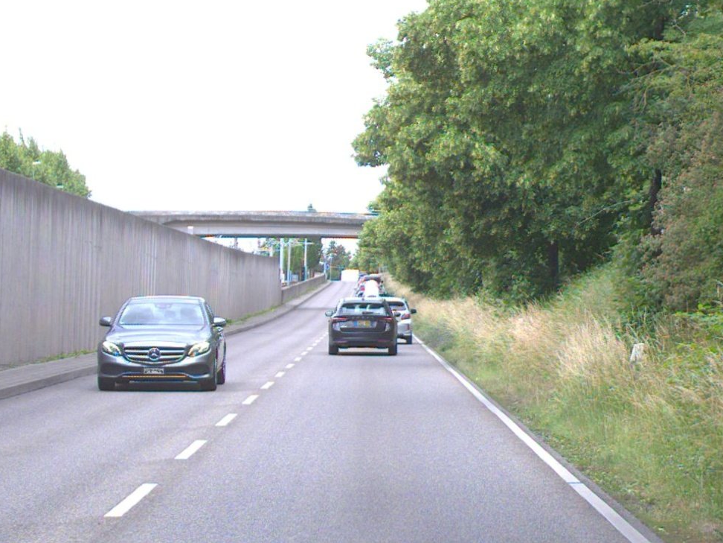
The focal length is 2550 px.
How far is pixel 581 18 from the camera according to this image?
3397 centimetres

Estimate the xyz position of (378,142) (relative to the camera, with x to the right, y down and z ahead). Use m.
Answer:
(0.38, -2.83, 56.49)

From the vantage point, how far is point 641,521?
680 inches

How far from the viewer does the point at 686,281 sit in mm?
30489

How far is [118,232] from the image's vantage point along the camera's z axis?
186 ft

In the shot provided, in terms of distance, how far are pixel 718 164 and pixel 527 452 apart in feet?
22.8

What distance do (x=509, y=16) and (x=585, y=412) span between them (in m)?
6.38

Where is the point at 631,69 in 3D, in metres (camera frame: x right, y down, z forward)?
(3.75, -2.78, 35.39)

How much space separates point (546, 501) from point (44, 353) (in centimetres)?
2698

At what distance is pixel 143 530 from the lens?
16.2 metres

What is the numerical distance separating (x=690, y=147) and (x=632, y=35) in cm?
193

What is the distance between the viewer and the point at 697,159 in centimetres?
3419

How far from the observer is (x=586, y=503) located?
736 inches

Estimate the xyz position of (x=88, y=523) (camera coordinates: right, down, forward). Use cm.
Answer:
(-180, 164, 1680)

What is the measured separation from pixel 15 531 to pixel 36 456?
713 centimetres

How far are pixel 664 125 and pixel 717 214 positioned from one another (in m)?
3.37

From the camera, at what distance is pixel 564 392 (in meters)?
35.5

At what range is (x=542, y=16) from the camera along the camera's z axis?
112ft
